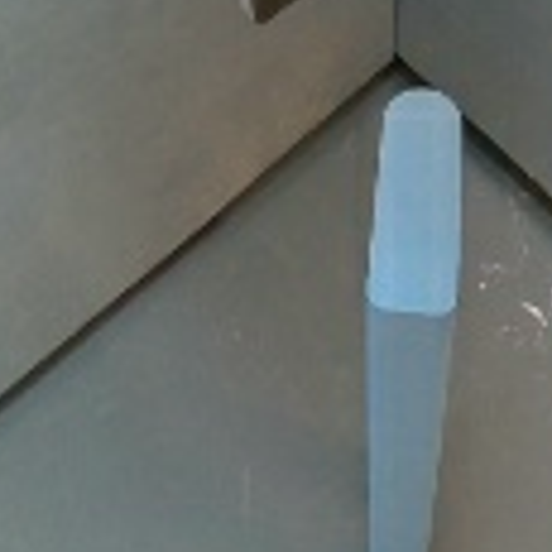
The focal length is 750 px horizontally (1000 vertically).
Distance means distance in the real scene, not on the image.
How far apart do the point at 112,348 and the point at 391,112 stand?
0.650 feet

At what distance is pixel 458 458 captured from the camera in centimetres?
30.3

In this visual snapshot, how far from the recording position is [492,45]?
37.0 centimetres

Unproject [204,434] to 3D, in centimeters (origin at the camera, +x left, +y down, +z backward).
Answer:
(2.9, 5.0, -32.2)

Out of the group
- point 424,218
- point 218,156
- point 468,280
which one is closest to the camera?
point 424,218

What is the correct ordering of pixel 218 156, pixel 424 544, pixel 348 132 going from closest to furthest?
pixel 424 544 → pixel 218 156 → pixel 348 132

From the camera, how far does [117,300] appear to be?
359 mm

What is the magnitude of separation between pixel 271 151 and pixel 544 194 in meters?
0.137

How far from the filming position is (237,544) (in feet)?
0.977

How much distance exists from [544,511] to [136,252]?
197mm

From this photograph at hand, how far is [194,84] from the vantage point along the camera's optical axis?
36.1 cm

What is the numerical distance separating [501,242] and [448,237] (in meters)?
0.198

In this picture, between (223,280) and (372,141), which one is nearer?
(223,280)

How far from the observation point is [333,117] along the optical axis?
399 mm

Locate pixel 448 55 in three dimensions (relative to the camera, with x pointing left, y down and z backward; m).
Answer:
(-0.091, -0.087, -0.385)

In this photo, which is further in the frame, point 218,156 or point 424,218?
point 218,156

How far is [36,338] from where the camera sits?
1.104 ft

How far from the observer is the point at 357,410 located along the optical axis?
319mm

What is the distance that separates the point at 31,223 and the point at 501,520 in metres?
0.216

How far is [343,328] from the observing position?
33.9cm

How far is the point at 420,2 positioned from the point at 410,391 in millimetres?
260

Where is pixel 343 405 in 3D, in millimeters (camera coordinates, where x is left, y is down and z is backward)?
(-29, 41, -320)
